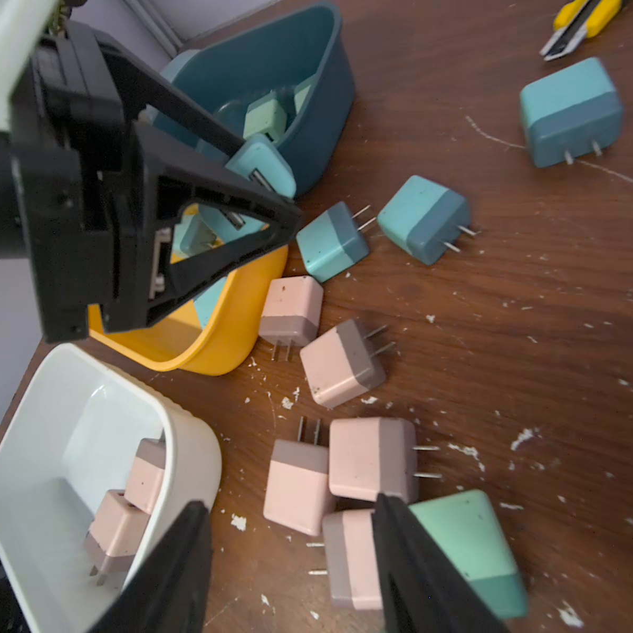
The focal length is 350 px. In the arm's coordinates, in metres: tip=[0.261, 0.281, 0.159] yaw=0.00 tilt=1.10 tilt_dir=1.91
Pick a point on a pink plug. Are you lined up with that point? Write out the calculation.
Pink plug: pixel (352, 559)
Spot straight below the gripper: (420, 533)
Offset right in the picture ≈ -0.031 m
Offset up in the picture ≈ -0.011 m
Picture right, in the arm's axes = (cos(yaw), sin(yaw)) = (cos(0.00), sin(0.00)) = (1.000, 0.000)
Picture up, in the arm's axes = (-sin(yaw), cos(yaw)) = (0.000, 1.000)
Move = offset right × picture right + offset up × picture up = -0.031 × (1.000, 0.000) + (-0.011) × (0.000, 1.000) = (-0.031, -0.011) m
Target = tip + move = (0.261, 0.281) + (-0.031, -0.011) = (0.230, 0.270) m
Length of the move = √((-0.031)² + (-0.011)²) = 0.033 m
Lined up (within 0.02 m)? 0.033 ≥ 0.02, so no
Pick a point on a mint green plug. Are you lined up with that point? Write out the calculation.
Mint green plug: pixel (470, 531)
Spot straight below the gripper: (420, 533)
Offset right in the picture ≈ 0.029 m
Offset up in the picture ≈ 0.000 m
Picture right, in the arm's axes = (cos(yaw), sin(yaw)) = (cos(0.00), sin(0.00)) = (1.000, 0.000)
Picture up, in the arm's axes = (-sin(yaw), cos(yaw)) = (0.000, 1.000)
Move = offset right × picture right + offset up × picture up = 0.029 × (1.000, 0.000) + 0.000 × (0.000, 1.000) = (0.029, 0.000) m
Target = tip + move = (0.261, 0.281) + (0.029, 0.000) = (0.290, 0.281) m
Length of the move = √(0.029² + 0.000²) = 0.029 m
Lined up (within 0.02 m)? 0.029 ≥ 0.02, so no
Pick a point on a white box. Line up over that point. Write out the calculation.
White box: pixel (195, 455)
Spot straight below the gripper: (420, 533)
Offset right in the picture ≈ -0.136 m
Offset up in the picture ≈ 0.045 m
Picture right, in the arm's axes = (cos(yaw), sin(yaw)) = (cos(0.00), sin(0.00)) = (1.000, 0.000)
Picture up, in the arm's axes = (-sin(yaw), cos(yaw)) = (0.000, 1.000)
Move = offset right × picture right + offset up × picture up = -0.136 × (1.000, 0.000) + 0.045 × (0.000, 1.000) = (-0.136, 0.045) m
Target = tip + move = (0.261, 0.281) + (-0.136, 0.045) = (0.125, 0.326) m
Length of the move = √((-0.136)² + 0.045²) = 0.143 m
Lined up before the move (within 0.02 m)? 0.143 ≥ 0.02, so no
